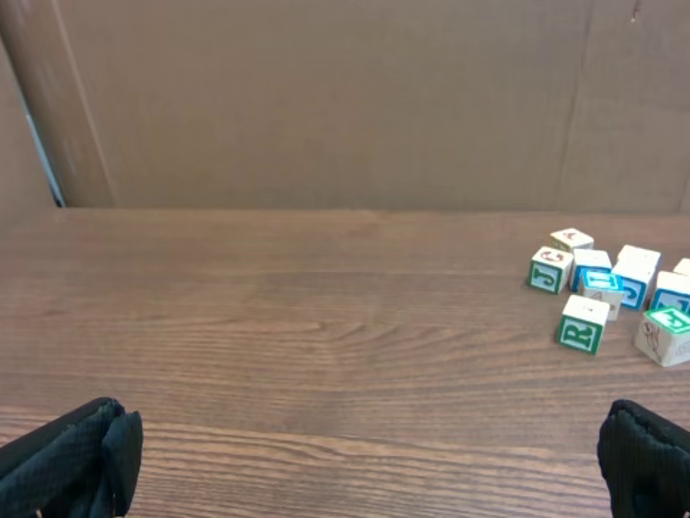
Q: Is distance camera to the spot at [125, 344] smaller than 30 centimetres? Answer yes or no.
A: no
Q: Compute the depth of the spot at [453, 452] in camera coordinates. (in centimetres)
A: 28.6
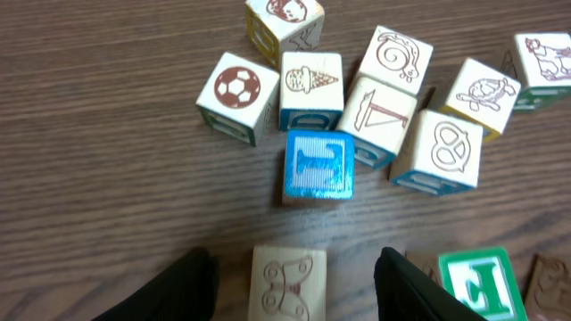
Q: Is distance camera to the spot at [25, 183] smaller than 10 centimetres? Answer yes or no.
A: no
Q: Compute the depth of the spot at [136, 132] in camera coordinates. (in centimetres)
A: 15.9
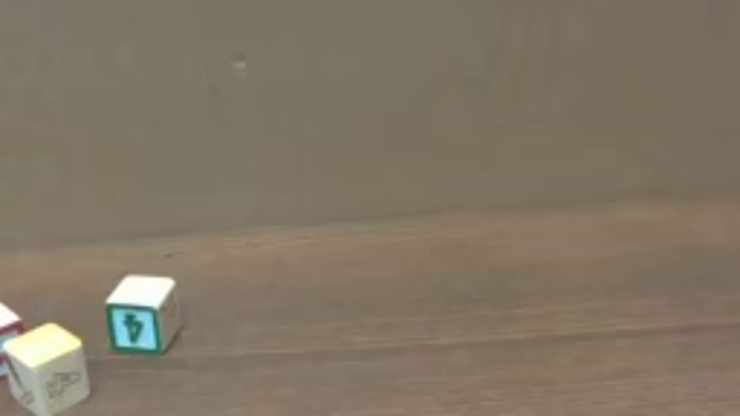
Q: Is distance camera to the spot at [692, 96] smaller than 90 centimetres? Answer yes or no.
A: yes
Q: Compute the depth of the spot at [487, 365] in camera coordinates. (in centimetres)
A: 47.5
